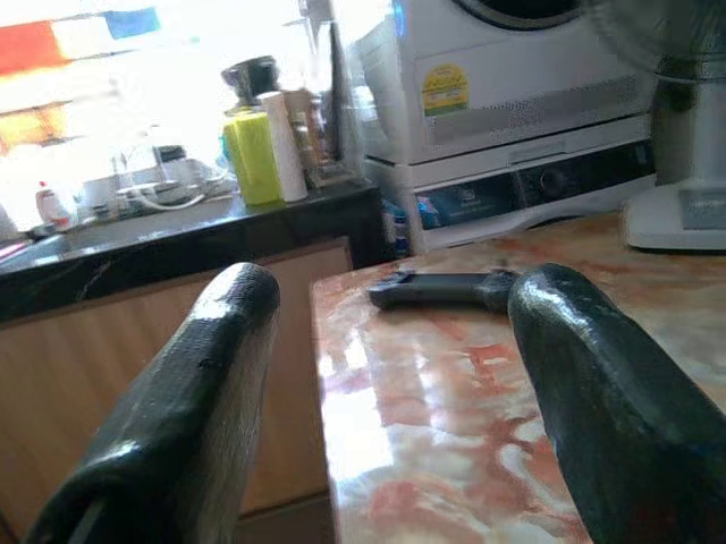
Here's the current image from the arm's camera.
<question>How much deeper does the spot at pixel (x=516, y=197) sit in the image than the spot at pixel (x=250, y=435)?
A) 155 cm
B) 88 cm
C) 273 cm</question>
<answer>B) 88 cm</answer>
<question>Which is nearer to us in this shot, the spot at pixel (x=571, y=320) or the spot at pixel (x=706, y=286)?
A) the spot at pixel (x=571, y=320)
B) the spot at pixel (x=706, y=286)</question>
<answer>A) the spot at pixel (x=571, y=320)</answer>
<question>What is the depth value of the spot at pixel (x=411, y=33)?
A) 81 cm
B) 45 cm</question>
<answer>A) 81 cm</answer>
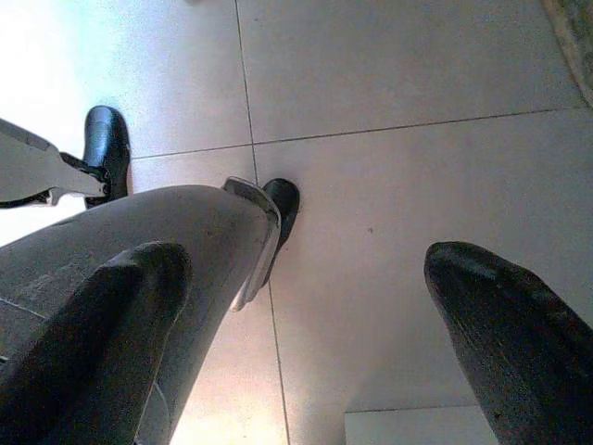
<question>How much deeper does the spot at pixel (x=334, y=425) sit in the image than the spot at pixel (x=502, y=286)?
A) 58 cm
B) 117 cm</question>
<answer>A) 58 cm</answer>
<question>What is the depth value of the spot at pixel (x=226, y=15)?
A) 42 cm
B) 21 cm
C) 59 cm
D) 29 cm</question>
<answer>C) 59 cm</answer>
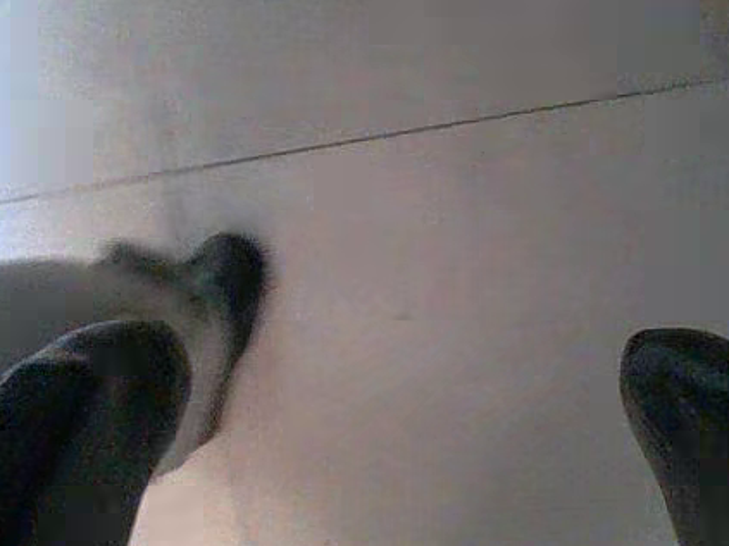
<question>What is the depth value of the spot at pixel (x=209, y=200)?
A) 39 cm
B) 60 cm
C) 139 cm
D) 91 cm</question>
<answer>B) 60 cm</answer>
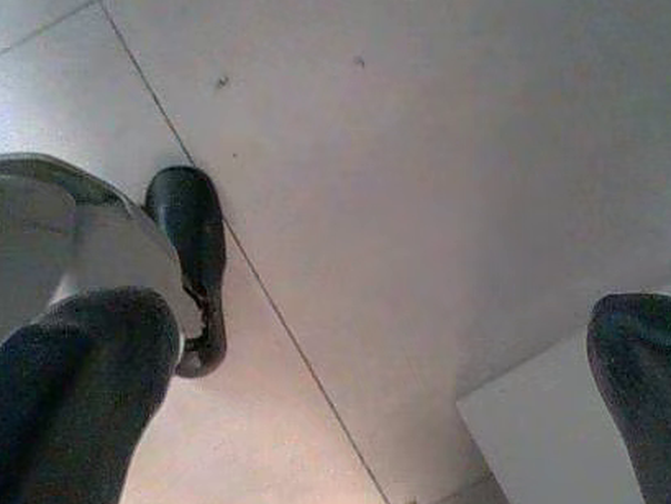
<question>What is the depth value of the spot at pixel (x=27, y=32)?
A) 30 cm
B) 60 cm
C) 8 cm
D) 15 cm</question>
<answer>B) 60 cm</answer>
